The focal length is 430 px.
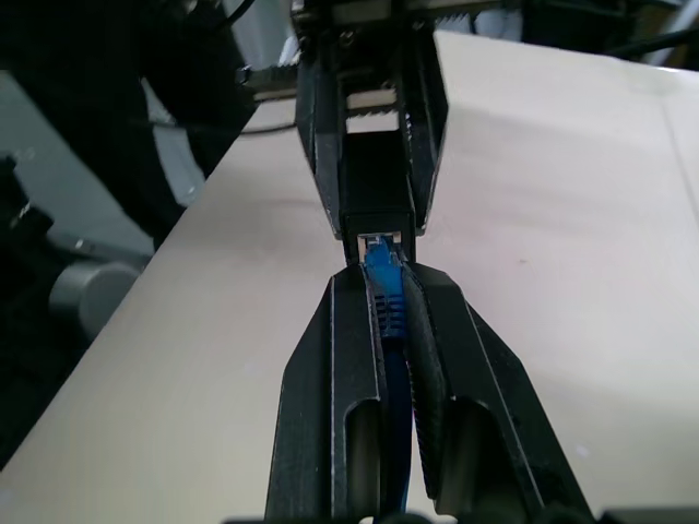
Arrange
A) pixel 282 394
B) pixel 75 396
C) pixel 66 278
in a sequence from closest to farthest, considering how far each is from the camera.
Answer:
1. pixel 282 394
2. pixel 75 396
3. pixel 66 278

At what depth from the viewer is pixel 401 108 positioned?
0.420 ft

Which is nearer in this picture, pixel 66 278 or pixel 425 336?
pixel 425 336

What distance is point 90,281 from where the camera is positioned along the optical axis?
384 millimetres

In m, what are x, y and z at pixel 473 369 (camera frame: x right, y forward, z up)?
(0.019, 0.064, -0.016)

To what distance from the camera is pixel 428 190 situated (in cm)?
12.2

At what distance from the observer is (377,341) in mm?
69

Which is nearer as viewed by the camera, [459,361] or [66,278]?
[459,361]

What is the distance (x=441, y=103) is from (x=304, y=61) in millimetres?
45

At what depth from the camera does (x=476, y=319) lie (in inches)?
2.91

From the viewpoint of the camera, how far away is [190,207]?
12.66 inches

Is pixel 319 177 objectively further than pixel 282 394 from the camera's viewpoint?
Yes

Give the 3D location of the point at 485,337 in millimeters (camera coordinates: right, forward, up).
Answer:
(23, 70, -12)

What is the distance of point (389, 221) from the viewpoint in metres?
0.117

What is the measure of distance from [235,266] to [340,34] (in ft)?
0.603

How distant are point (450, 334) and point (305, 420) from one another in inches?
1.03

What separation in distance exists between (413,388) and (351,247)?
0.057 meters

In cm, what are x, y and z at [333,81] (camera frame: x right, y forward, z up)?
(-0.3, 13.2, 5.5)

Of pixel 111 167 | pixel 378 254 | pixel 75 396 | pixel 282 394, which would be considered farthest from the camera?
pixel 111 167

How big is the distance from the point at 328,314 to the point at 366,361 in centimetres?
1.5

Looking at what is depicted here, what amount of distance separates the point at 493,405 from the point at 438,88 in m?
0.099

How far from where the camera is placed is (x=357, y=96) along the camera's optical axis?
140 mm

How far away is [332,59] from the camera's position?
0.436 ft
